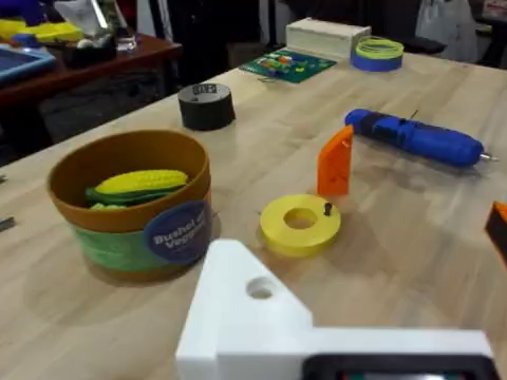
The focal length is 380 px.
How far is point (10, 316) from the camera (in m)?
0.337
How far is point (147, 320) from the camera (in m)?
0.334
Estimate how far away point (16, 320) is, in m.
0.333
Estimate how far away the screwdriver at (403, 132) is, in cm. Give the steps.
Physical size ≈ 22.3 cm
Edges: (347, 116), (494, 160)
Size in pixels = √((494 − 347)² + (160 − 116)²) = 153 px
Distance = focal length × physical size / size in pixels = 380 × 22.3 / 153 = 55.4 cm
